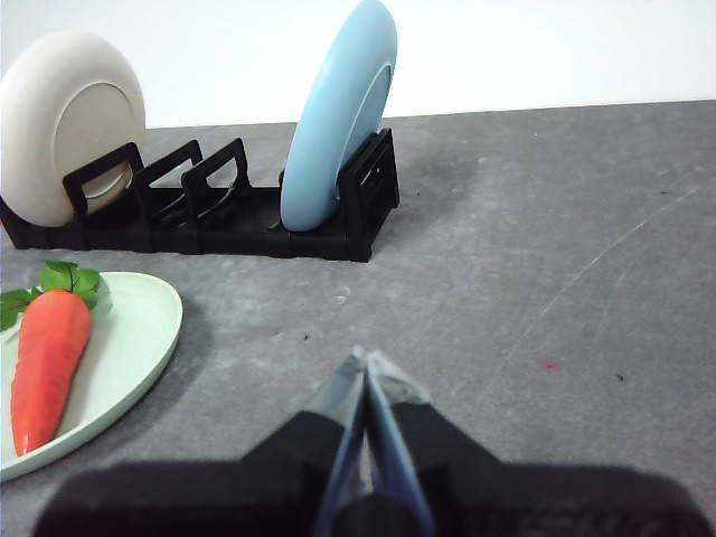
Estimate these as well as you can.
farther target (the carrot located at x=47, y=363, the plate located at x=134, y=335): The plate.
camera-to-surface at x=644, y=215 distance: 424 mm.
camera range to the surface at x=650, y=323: 313 mm.
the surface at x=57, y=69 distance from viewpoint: 429 mm.
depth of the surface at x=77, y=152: 483 mm.
